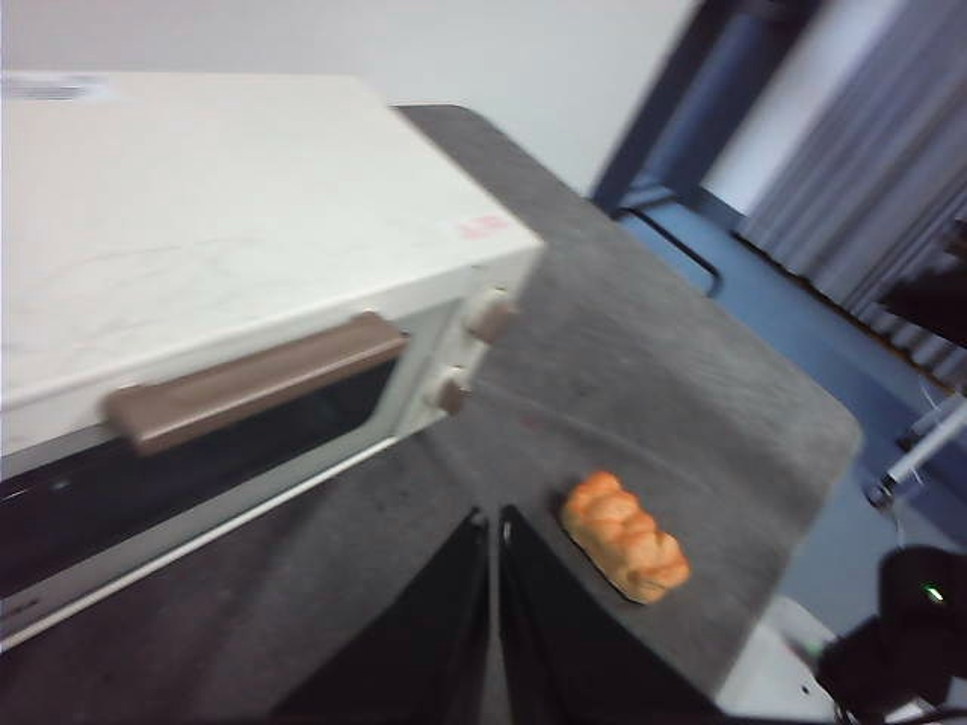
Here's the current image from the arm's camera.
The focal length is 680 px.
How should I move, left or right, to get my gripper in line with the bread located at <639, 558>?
right

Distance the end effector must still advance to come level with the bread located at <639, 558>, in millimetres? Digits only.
322

